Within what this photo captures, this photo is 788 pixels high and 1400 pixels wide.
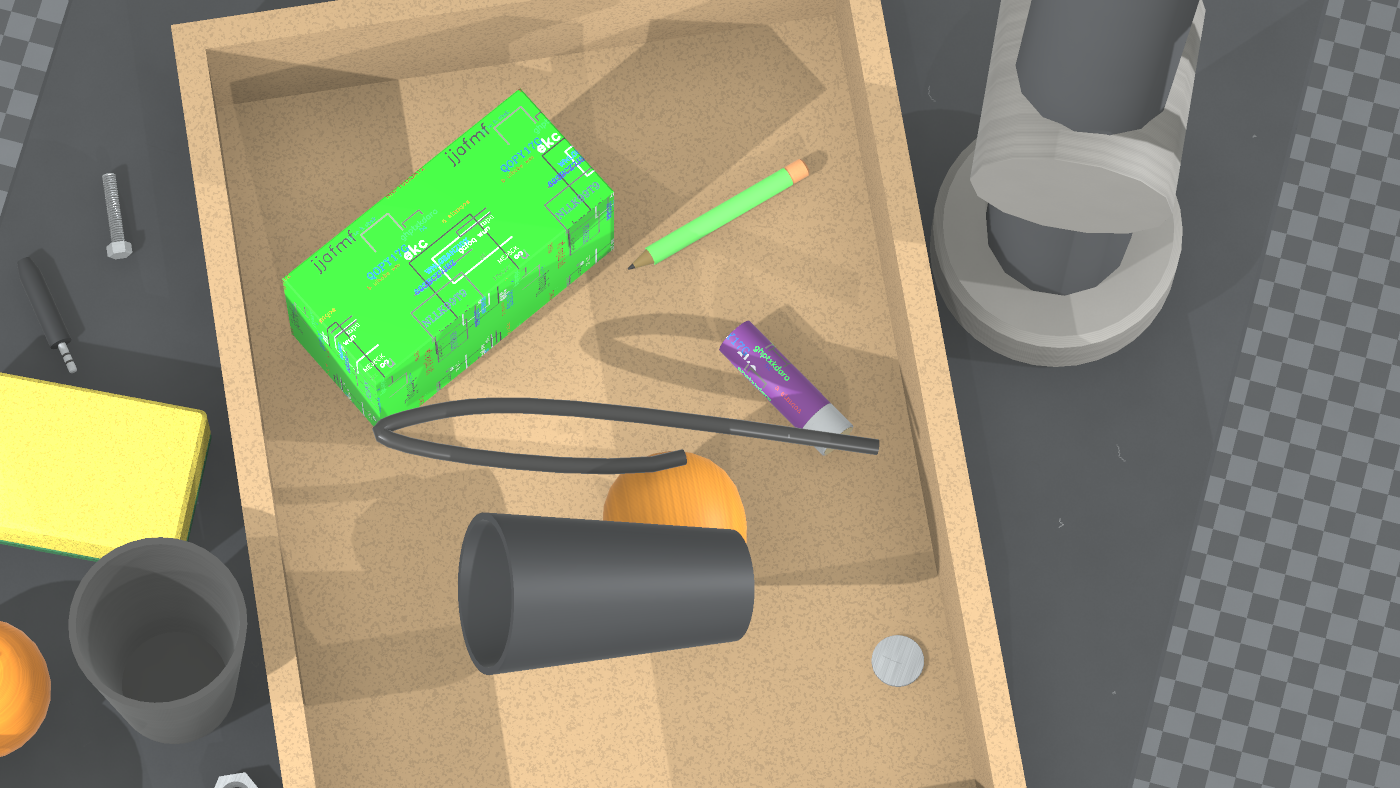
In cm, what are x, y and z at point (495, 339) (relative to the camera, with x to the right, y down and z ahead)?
(-8.8, -2.3, 253.0)

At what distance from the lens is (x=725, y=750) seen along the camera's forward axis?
248.6 cm

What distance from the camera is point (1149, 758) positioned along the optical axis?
3154 millimetres

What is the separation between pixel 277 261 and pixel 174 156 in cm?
6.7

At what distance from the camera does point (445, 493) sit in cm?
251.7

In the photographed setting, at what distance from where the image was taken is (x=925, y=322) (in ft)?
8.096

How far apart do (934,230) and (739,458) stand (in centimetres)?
12.9

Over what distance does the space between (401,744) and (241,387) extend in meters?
0.167

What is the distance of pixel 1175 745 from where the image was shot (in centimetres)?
315.7

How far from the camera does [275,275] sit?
2545 millimetres

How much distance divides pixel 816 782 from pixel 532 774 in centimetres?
12.0

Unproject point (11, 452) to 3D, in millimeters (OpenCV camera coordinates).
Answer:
(-291, 25, 2489)

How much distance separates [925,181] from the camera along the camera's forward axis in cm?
256.5

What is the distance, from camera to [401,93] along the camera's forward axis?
257.1 cm

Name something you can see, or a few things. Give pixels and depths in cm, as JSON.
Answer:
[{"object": "box", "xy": [451, 260], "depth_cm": 246.7}]
